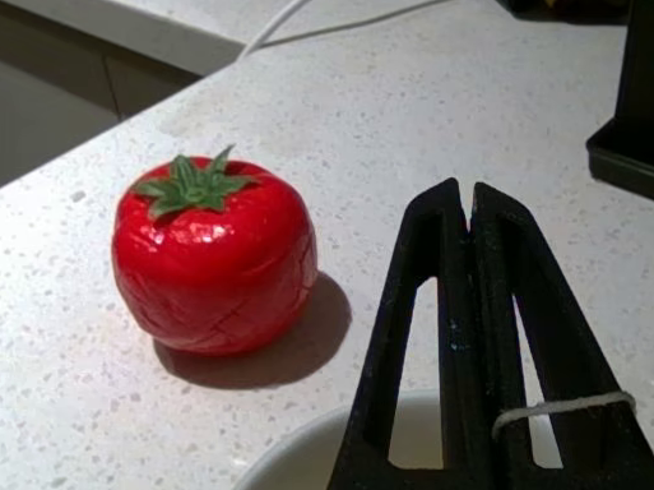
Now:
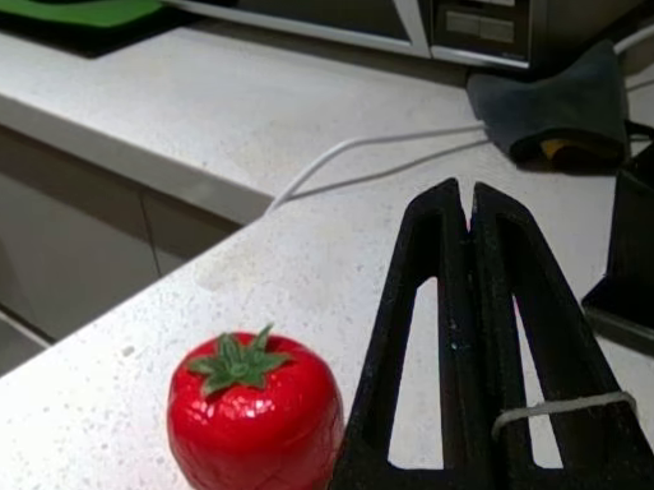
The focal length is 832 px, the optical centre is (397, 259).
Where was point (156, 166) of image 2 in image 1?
[117, 17]
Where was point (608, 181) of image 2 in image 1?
[618, 31]
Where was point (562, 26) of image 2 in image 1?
out of view
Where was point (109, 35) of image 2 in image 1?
out of view
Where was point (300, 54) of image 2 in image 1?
out of view
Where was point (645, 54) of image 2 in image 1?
out of view
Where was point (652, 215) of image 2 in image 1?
out of view
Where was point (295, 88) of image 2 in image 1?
out of view
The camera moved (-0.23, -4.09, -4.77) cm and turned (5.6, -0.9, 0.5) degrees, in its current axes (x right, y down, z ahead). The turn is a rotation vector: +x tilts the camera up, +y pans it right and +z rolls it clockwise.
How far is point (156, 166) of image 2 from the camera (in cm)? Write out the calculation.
Same point in image 1: (117, 17)
Lens distortion: small
Corrected for the turn = (117, 17) rotated by (-5.6, 0.9, -0.5) degrees = (136, 106)
Shift in y = 106 - 166 = -60 px
Pixels from centre = 106 - 259 = -153 px
Depth = (focal length · move down - pixels from centre · move ahead) / shift = (832 · (-4.09) - (-153) · (-4.77)) / (-60) = (-3402.88 - 729.81) / (-60) = -4132.69 / (-60) = 68.9 cm
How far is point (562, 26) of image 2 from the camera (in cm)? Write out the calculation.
Same point in image 1: out of view, so can't triangulate
Estimated depth ≈ 69.9 cm
